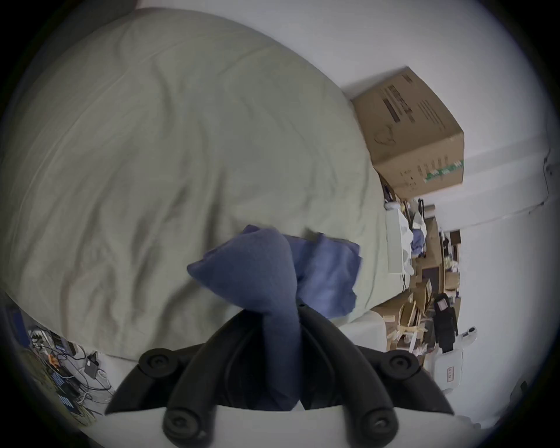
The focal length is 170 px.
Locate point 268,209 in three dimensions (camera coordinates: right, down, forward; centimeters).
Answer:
(-2.0, -2.5, 27.4)

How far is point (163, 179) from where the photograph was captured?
18.1 cm

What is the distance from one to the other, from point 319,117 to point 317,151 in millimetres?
176

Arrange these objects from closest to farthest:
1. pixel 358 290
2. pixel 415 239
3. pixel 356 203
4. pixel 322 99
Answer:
pixel 358 290, pixel 356 203, pixel 322 99, pixel 415 239

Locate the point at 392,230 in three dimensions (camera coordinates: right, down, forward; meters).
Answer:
(0.472, 0.026, 0.597)

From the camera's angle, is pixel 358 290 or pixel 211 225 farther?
pixel 358 290

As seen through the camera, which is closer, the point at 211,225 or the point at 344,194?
the point at 211,225

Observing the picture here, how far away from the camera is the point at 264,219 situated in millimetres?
265

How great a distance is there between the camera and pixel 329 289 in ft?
0.97

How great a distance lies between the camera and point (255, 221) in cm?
25.4

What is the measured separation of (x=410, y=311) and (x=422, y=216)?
2.461 feet

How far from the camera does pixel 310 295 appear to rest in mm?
264

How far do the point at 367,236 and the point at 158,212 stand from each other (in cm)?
52.5

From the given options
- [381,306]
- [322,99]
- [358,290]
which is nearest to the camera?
[358,290]

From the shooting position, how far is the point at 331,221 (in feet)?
1.23

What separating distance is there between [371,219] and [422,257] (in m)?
1.11

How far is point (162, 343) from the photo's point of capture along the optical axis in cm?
13.6

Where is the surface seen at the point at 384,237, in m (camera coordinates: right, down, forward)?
(0.418, 0.051, 0.583)

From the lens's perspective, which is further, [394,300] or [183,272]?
[394,300]

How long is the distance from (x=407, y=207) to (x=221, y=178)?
3.900 feet

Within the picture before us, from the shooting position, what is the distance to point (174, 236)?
0.18 m

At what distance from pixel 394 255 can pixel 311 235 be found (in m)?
0.48

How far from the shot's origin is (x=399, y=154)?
577 mm
